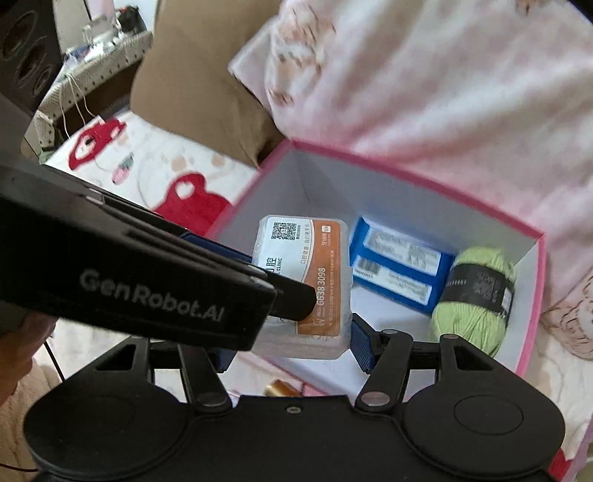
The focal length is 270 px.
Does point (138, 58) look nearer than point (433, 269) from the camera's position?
No

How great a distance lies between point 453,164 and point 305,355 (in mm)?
236

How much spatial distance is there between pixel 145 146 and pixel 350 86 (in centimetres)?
49.1

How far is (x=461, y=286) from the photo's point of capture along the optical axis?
0.216 m

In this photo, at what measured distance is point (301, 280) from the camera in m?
0.143

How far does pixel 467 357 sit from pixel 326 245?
98 millimetres

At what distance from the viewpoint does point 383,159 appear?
0.930 feet

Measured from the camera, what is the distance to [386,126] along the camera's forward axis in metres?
0.259

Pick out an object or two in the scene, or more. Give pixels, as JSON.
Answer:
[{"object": "packet", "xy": [308, 282]}]

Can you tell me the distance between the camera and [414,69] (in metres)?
0.200

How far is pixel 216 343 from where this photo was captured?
7.5 cm

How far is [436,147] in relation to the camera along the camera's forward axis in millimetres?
235

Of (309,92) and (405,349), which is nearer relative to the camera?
(405,349)

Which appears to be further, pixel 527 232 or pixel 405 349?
pixel 527 232

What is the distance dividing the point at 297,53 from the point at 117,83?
130.2 centimetres

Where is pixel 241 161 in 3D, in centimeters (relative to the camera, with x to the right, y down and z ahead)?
(-7.7, -14.6, 39.6)

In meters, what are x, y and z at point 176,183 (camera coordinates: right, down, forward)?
(-0.206, -0.132, 0.448)

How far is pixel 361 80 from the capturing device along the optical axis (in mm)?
237
